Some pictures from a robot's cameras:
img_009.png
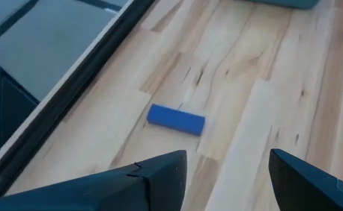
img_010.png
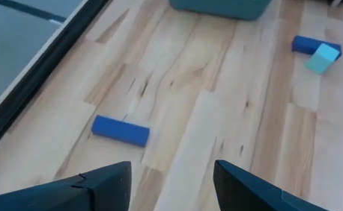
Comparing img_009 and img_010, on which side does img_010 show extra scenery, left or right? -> Right
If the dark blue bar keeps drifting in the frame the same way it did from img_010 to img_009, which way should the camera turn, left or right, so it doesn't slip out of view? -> Right
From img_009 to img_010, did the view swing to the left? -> No
